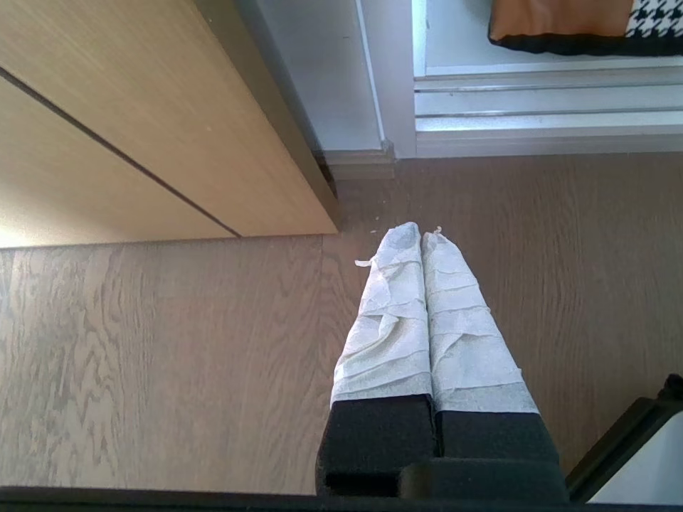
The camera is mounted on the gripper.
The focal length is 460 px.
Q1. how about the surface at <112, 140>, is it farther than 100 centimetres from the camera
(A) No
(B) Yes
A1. (A)

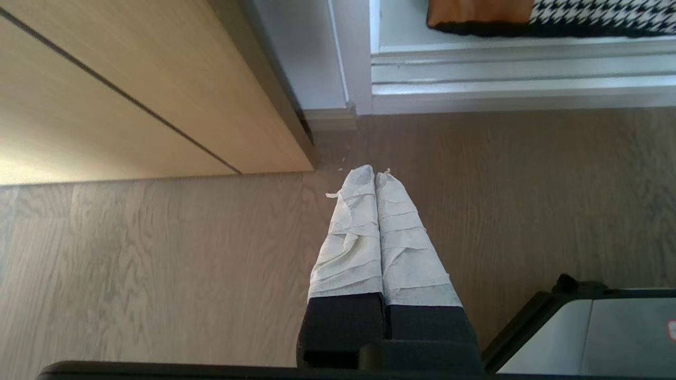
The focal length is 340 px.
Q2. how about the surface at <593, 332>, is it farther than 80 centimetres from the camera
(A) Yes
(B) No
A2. (B)

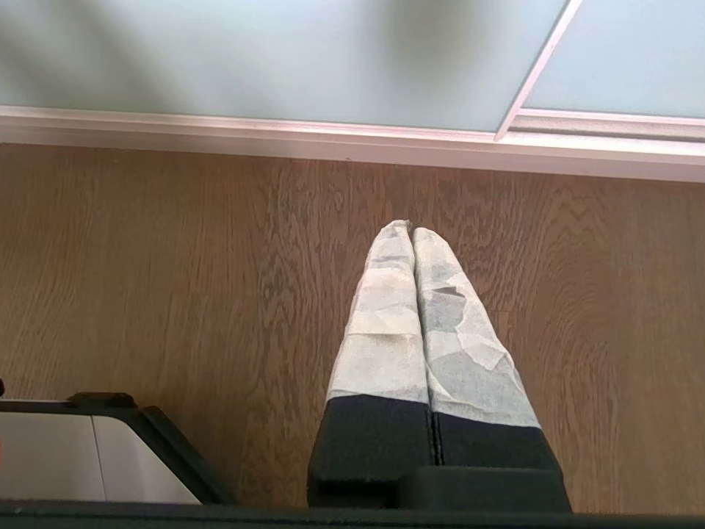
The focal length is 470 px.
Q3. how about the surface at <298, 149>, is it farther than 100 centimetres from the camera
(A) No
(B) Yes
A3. (A)

